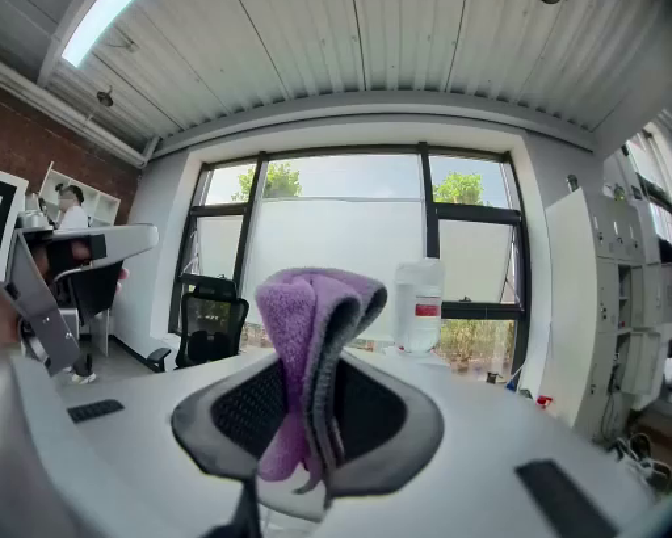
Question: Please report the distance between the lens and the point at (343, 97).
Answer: 55.0 inches

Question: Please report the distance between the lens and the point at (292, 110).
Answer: 57.7 inches

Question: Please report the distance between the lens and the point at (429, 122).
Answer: 54.0 inches

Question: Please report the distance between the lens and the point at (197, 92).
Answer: 48.4 inches

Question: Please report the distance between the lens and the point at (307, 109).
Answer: 56.7 inches

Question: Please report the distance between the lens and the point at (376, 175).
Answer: 69.2 inches

